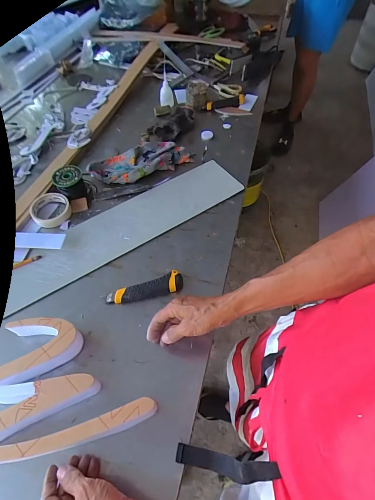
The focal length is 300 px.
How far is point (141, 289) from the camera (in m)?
0.588
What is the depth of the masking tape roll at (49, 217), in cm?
72.0
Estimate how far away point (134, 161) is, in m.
0.780
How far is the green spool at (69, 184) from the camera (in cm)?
73.6
